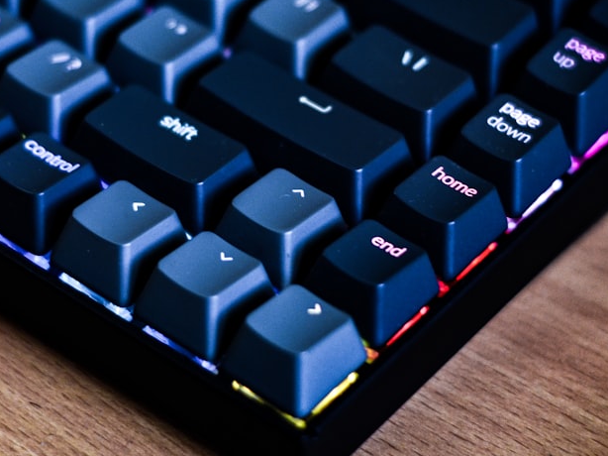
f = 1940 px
what depth is the arrow key near (294, 351) at
30.7 cm
what depth is the black keycap near (302, 132) at
34.5 cm
I'd like to know the width of the arrow key near (294, 351).
1.9 cm
